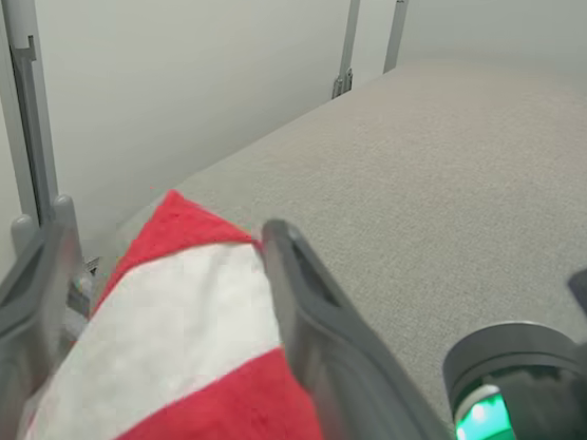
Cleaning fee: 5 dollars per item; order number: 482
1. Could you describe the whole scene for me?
A gripper's grey fingers are at a piece of fabric with red and white areas, next to a grey speckled surface. Pale panels with metal posts stand behind it, and a dark round object with a bright green patch is at the lower right.
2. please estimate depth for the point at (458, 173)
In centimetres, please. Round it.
66 cm.
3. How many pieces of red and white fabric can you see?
Just one
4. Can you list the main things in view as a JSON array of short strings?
["red and white cloth", "grey gripper fingers", "dark round object with a green glow", "grey speckled surface", "white panels", "metal posts"]
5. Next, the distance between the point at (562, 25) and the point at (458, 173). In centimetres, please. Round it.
79 cm.
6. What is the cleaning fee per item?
5 dollars
